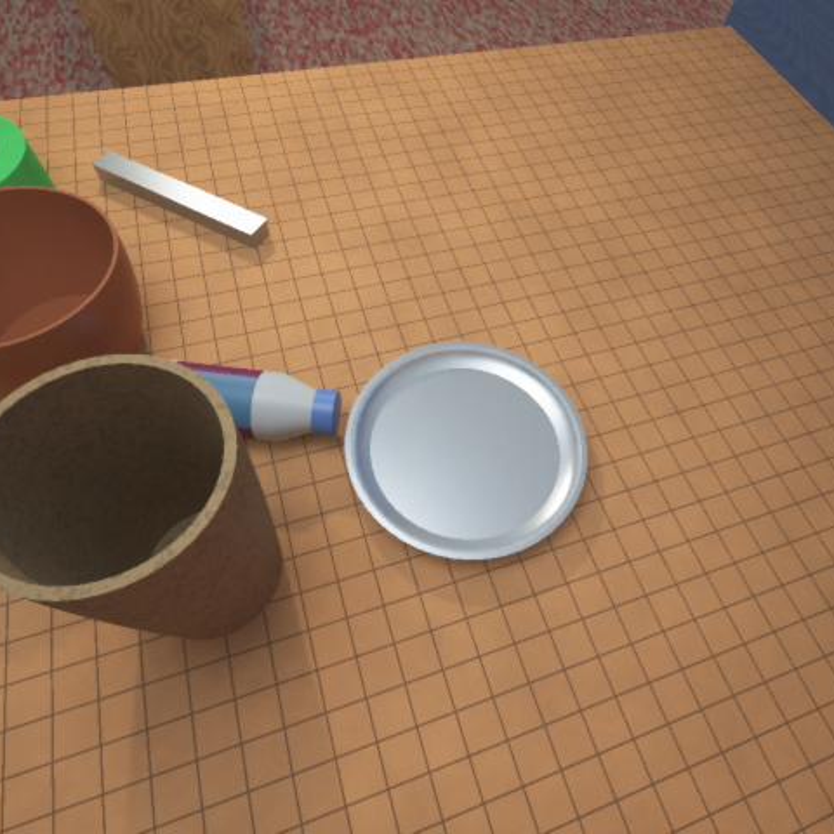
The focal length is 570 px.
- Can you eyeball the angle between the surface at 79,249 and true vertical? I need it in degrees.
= 13
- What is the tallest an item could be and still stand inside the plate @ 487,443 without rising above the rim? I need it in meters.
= 0.011
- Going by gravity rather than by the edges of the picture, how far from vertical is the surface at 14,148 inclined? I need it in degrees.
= 88
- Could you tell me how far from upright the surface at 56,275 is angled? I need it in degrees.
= 21
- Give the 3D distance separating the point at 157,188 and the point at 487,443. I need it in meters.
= 0.345
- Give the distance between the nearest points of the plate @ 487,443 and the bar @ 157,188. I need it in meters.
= 0.164
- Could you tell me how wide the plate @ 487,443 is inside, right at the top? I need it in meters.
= 0.154
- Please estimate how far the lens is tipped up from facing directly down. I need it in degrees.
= 30
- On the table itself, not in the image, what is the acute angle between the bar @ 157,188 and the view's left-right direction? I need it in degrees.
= 28
